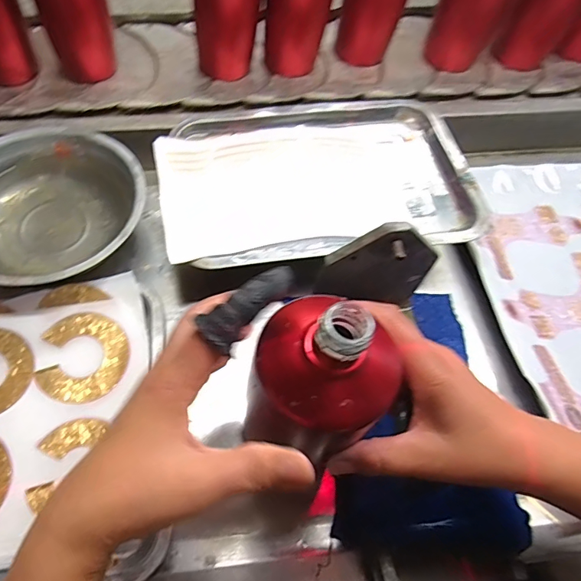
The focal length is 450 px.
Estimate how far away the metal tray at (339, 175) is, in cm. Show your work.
Edges: (160, 199), (467, 164)
True span ≈ 32.8 cm
Span in pixels = √((467 − 160)² + (199 − 164)²) = 309 px
Depth = focal length × true span / span in pixels = 450 × 32.8 / 309 = 47.8 cm
